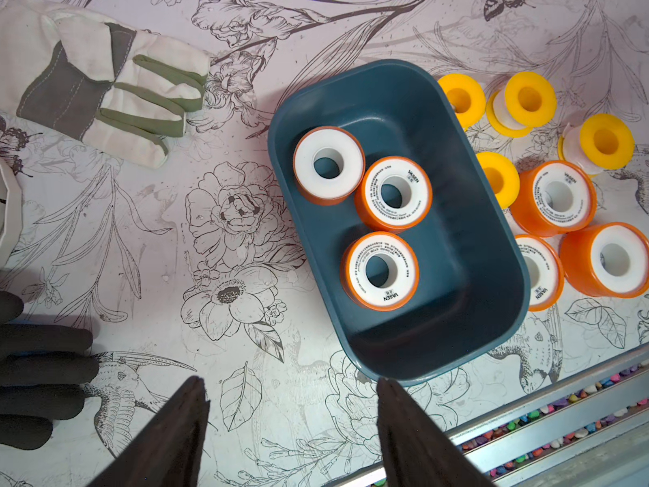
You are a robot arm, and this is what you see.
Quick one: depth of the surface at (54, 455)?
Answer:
23.0 centimeters
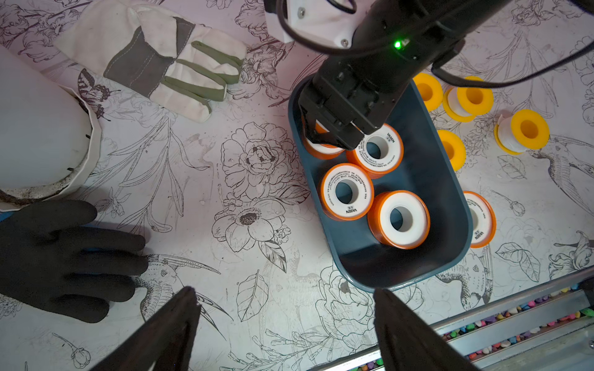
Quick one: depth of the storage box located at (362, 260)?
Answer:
28.1 centimeters
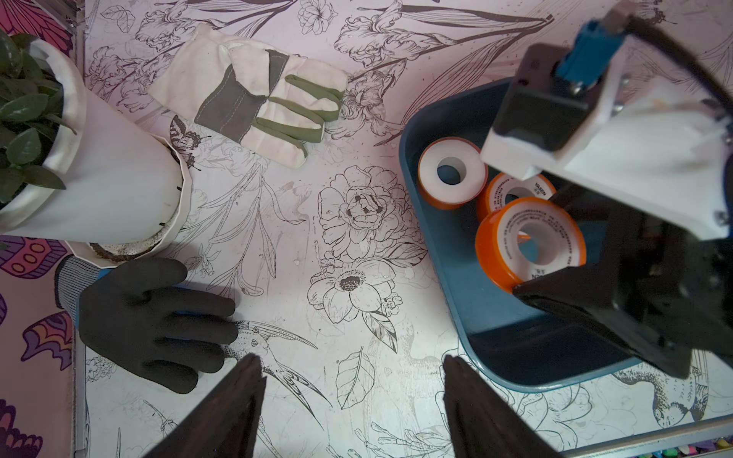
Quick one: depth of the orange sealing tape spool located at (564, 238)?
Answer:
18.0 centimeters
